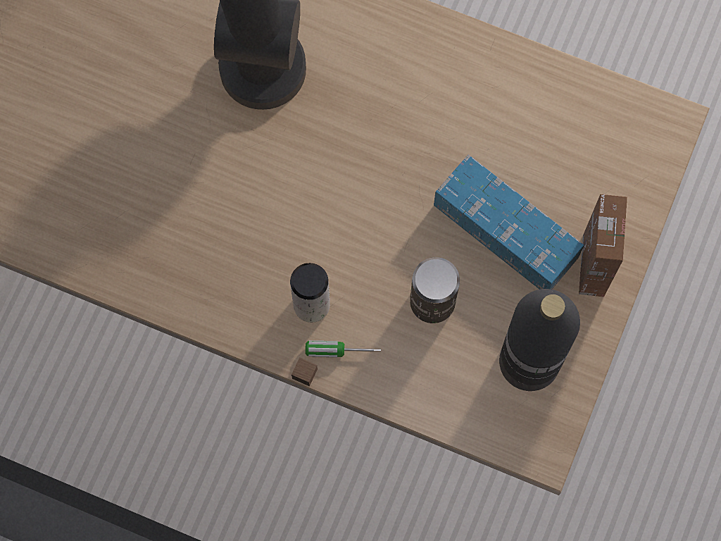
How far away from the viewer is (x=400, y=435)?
338.8 cm

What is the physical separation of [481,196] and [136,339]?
116.2 centimetres

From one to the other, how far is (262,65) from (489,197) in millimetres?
376

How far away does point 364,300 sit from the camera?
2511 mm

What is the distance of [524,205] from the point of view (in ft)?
8.146

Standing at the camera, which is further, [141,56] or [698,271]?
[698,271]

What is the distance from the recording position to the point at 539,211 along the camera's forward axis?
8.137 ft

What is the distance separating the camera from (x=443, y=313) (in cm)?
245.2

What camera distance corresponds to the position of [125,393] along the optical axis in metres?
3.410

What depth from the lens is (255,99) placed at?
2560mm

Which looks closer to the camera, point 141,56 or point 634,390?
point 141,56

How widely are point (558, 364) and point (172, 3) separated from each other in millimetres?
826

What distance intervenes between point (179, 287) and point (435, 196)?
15.55 inches

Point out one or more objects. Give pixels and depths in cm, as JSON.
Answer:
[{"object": "can", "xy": [310, 292], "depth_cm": 237.5}, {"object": "screwdriver", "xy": [330, 349], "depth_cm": 246.7}]

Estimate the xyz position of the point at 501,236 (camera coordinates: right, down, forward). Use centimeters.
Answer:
(20.2, -4.9, 247.0)

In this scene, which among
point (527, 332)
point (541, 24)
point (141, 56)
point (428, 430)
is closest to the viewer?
point (527, 332)

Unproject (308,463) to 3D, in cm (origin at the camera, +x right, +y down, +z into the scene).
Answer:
(-10.2, 37.5, 337.3)

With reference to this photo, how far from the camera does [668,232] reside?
137.91 inches
